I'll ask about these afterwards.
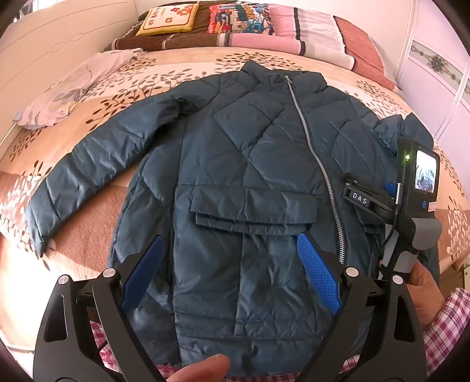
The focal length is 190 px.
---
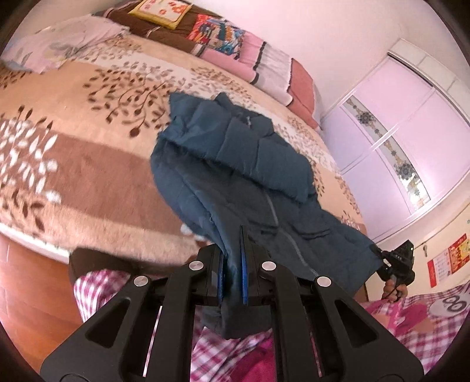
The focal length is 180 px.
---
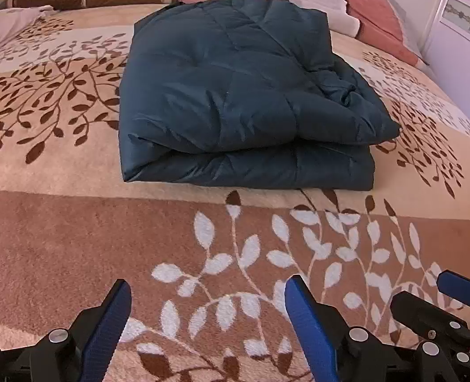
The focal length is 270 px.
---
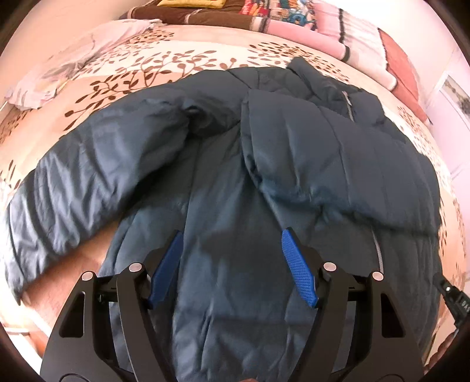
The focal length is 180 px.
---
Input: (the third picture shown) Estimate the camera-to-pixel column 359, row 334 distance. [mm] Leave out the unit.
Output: 70
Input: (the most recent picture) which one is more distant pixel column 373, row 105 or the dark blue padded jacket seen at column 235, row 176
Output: pixel column 373, row 105
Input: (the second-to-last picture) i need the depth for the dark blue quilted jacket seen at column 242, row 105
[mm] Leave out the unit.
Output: 203
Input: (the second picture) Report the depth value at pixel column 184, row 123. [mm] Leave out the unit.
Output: 168
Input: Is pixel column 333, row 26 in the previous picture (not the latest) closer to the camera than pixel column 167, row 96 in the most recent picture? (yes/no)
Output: no
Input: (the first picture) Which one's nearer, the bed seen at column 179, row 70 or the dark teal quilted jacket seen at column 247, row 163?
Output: dark teal quilted jacket
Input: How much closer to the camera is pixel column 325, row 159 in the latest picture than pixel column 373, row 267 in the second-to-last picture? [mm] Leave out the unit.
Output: 93
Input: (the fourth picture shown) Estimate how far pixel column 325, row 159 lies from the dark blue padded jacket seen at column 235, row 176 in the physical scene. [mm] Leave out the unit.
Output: 88
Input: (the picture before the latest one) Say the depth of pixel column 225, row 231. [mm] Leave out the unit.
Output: 236
